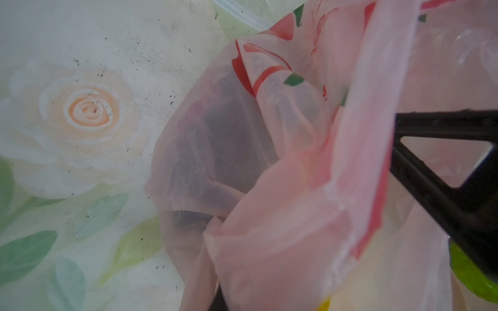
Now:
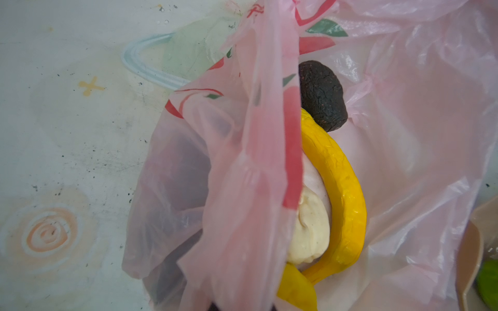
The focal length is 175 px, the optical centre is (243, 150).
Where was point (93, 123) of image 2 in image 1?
[138, 14]
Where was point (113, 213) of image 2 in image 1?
[154, 109]
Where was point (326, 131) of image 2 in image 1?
moved
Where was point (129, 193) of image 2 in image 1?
[171, 96]
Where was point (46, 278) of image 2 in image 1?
[88, 151]
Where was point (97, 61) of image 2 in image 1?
out of view
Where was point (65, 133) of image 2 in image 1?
[108, 16]
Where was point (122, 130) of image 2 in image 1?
[167, 31]
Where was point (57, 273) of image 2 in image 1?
[99, 149]
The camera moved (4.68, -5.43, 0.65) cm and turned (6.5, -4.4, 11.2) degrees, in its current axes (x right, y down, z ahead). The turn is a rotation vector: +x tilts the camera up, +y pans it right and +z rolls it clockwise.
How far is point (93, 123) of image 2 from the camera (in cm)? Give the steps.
Match in image 1: (138, 14)
Lens distortion: small, but non-square pixels can throw off triangulation
Estimated depth: about 17.7 cm
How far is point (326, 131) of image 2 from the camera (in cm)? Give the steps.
Match in image 1: it moved, so can't triangulate
Estimated depth: about 20.6 cm
